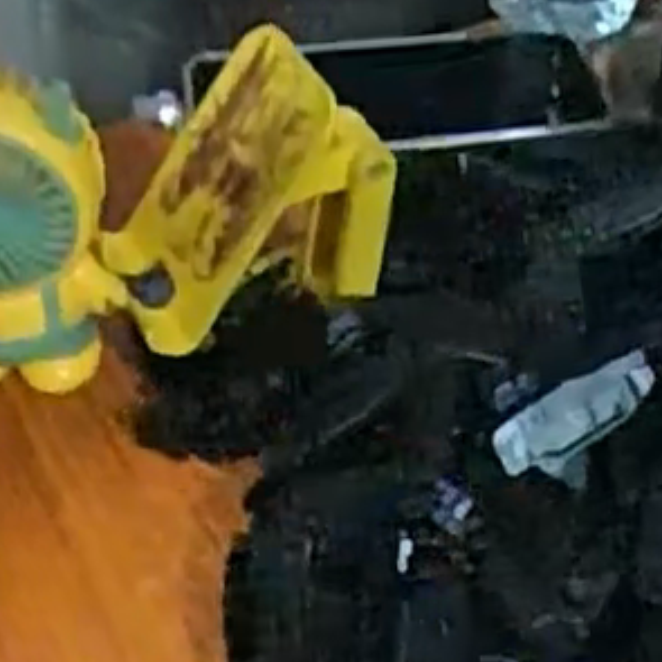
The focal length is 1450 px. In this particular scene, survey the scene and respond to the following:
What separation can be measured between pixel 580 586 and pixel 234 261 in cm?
13.5

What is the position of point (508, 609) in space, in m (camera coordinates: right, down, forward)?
(0.045, 0.070, 0.371)

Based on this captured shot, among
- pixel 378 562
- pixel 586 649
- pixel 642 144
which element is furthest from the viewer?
pixel 642 144

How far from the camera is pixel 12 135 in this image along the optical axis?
0.408 m

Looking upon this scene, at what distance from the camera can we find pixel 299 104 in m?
0.413

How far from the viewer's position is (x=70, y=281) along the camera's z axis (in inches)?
18.06

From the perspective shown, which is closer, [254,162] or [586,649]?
[586,649]

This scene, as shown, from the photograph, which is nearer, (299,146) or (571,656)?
(571,656)

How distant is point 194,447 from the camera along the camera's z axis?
1.485ft

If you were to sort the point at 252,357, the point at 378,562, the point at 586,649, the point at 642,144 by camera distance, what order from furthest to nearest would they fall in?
the point at 642,144
the point at 252,357
the point at 378,562
the point at 586,649

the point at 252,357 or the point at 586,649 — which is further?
the point at 252,357

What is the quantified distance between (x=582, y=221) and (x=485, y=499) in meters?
0.139

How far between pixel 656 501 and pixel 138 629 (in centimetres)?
14.6

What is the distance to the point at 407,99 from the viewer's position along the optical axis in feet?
2.028

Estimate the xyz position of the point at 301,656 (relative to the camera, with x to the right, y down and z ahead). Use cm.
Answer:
(-0.7, 8.4, 38.6)

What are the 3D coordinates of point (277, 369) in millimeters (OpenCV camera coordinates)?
(-17, 12, 466)

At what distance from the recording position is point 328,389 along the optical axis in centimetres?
45.1

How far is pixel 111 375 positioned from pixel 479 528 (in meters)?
0.148

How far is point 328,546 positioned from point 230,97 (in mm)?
135

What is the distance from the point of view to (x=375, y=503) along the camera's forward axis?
0.417m

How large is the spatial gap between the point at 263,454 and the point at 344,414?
0.027m

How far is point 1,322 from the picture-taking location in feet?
1.479

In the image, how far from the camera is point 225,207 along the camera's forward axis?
0.431 metres
